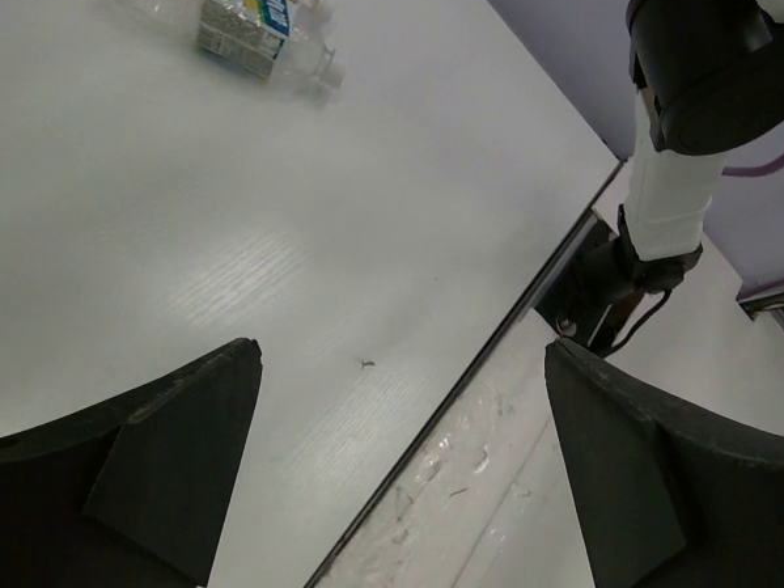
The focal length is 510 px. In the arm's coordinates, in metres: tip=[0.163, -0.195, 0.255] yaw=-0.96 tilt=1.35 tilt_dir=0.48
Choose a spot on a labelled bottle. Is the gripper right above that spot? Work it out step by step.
Labelled bottle: pixel (249, 15)
Going straight down, the gripper lands at: (226, 438)
Error right in the image ≈ -0.043 m, ignoring height (the point only appears right of the landing spot because of the viewpoint)
Error up in the image ≈ 0.319 m
Image right, in the arm's axes = (cos(yaw), sin(yaw)) = (cos(-0.96), sin(-0.96)) = (0.574, -0.819)
Image up, in the arm's axes = (-sin(yaw), cos(yaw)) = (0.819, 0.574)
Move = error right * image right + error up * image up = -0.043 * (0.574, -0.819) + 0.319 * (0.819, 0.574) = (0.237, 0.218) m
New position = tip + move = (0.163, -0.195) + (0.237, 0.218) = (0.400, 0.023) m
Length of the move = sqrt(0.237^2 + 0.218^2) = 0.322 m
Lined up (within 0.02 m)? 0.322 >= 0.02, so no
